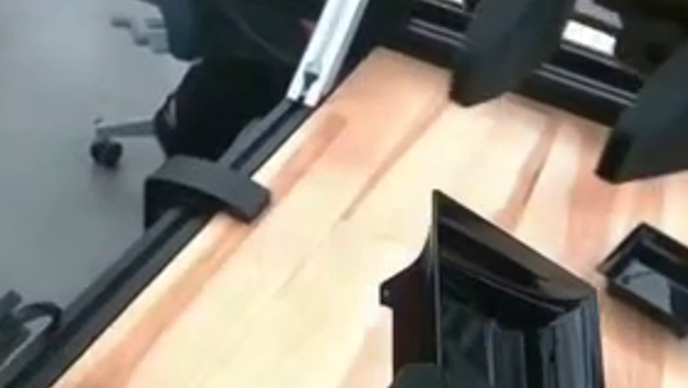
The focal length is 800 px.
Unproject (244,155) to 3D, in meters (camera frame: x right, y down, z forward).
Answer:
(-0.059, -0.022, 0.483)

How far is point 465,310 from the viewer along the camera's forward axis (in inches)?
5.23

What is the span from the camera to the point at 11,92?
1.97 metres

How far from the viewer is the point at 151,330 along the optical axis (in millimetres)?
353

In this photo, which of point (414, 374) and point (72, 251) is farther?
point (72, 251)

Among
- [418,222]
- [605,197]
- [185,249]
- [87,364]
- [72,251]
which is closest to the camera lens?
[87,364]

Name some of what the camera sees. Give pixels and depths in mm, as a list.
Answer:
- black square mini plate (669, 281): 416 mm

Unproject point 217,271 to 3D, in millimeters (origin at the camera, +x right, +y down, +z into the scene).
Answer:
(-62, 39, 395)

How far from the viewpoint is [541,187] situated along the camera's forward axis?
495 millimetres

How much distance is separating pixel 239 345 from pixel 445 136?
230mm

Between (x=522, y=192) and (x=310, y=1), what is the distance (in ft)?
0.72

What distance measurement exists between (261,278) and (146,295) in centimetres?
5.8

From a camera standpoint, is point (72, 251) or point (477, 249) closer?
point (477, 249)

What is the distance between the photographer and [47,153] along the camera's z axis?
70.27 inches

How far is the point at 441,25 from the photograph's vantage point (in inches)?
23.64

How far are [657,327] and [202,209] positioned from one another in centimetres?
24.5

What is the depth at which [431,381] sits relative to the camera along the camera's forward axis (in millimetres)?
98

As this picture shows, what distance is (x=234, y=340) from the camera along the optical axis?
36.1cm
